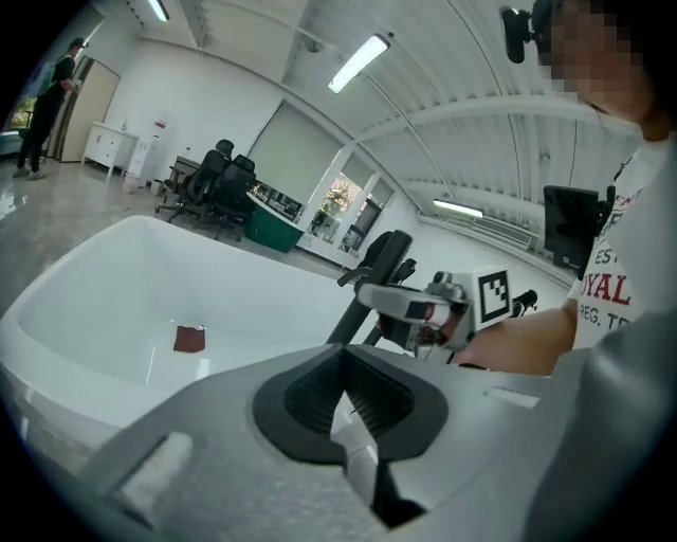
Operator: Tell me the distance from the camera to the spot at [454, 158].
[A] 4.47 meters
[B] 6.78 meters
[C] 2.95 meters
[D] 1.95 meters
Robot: [D]
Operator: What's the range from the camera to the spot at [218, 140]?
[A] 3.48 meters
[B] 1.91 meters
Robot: [B]
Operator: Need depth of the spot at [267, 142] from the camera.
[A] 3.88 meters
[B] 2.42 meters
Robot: [B]
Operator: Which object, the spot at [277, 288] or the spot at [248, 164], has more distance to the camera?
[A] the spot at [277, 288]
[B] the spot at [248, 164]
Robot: [B]
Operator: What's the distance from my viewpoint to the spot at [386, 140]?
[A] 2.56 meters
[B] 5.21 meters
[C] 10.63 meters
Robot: [A]
